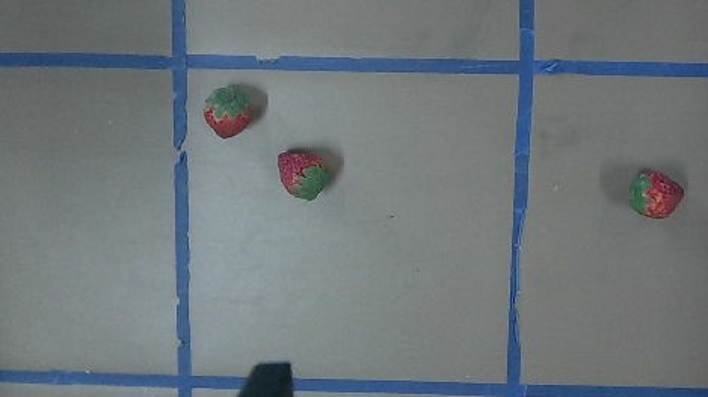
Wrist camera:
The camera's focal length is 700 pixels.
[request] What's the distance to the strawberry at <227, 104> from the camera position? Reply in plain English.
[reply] Approximately 46.7 centimeters.
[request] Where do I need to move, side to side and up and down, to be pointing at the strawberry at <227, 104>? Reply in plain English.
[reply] Shift 16.3 centimeters to the left and 3.8 centimeters up.
